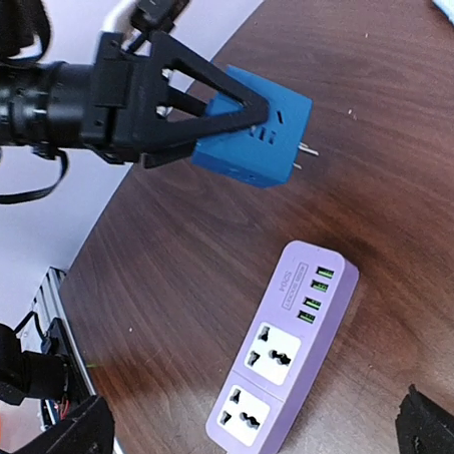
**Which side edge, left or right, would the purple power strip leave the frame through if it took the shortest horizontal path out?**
right

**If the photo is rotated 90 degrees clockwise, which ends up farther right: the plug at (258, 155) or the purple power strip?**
the plug

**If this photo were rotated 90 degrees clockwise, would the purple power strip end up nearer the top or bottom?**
bottom

